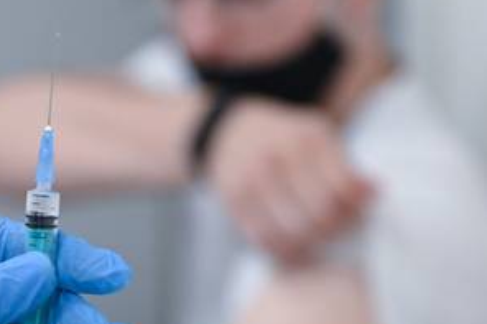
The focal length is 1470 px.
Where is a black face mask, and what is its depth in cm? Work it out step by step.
Location: (282, 74)
Opposite edges: (204, 84), (341, 63)
Span in pixels = sqrt((341 - 204)**2 + (84 - 63)**2) = 139 px
True span ~ 10.2 cm
Depth = focal length * true span / span in pixels = 1470 * 10.2 / 139 = 107.9 cm
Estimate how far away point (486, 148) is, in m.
1.20
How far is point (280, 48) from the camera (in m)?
1.08
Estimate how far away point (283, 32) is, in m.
1.08
